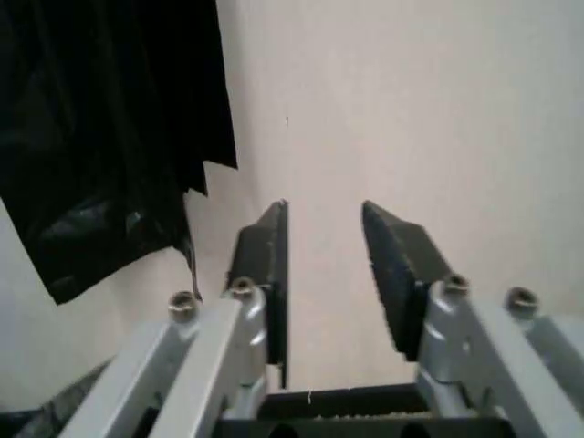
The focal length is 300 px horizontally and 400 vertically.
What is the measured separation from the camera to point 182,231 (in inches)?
17.38

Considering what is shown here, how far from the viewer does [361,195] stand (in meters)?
0.43

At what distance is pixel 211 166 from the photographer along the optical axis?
0.43 m

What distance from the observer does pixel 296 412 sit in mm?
572

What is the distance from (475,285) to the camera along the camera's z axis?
0.48m
